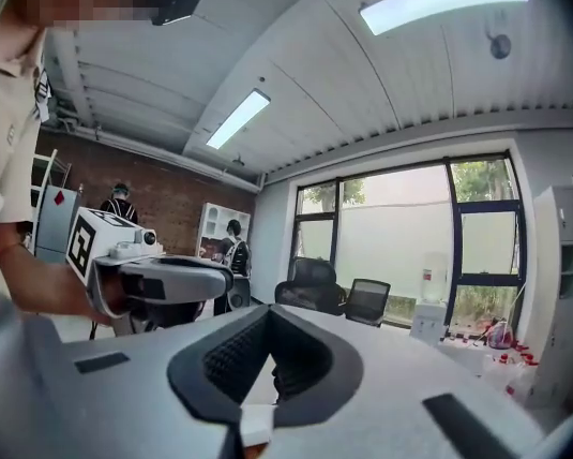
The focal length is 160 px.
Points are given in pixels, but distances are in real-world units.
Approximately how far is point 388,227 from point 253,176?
3127 mm

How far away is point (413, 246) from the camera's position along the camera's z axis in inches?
75.31

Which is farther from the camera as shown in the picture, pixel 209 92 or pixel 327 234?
pixel 327 234

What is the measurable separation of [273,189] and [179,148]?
2208 mm

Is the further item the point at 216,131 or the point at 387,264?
the point at 387,264

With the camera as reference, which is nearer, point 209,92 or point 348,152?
point 209,92

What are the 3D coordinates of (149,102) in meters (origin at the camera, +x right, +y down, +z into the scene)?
(-1.824, -1.750, 1.377)

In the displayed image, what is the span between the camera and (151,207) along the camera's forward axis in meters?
2.357

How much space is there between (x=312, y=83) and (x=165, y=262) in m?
2.034

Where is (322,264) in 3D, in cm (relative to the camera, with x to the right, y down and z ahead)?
(25.5, 24.2, 110.7)

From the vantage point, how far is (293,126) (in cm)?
207.5

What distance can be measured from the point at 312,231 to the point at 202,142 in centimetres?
263.8

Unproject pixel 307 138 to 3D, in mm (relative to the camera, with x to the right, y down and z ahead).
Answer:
(357, -1417, 2336)

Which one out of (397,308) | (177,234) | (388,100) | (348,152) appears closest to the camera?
(388,100)

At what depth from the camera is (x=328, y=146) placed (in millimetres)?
2461

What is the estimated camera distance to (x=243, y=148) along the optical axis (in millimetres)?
2706

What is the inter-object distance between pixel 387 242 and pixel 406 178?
100.2cm

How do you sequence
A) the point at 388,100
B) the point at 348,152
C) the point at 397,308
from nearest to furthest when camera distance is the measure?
the point at 388,100 < the point at 397,308 < the point at 348,152

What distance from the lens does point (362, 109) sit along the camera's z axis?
1.614m

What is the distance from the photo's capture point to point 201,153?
2835mm

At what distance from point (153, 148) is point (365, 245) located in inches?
151.32

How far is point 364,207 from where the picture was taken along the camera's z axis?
2490 mm

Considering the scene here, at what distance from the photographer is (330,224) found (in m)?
2.880
